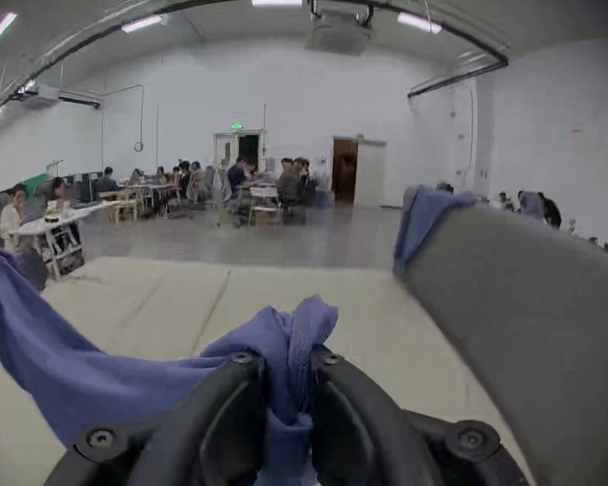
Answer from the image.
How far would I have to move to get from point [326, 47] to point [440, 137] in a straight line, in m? 5.34
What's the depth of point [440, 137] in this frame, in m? 6.61
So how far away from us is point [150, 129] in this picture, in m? 5.97
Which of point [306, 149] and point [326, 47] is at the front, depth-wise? point [326, 47]
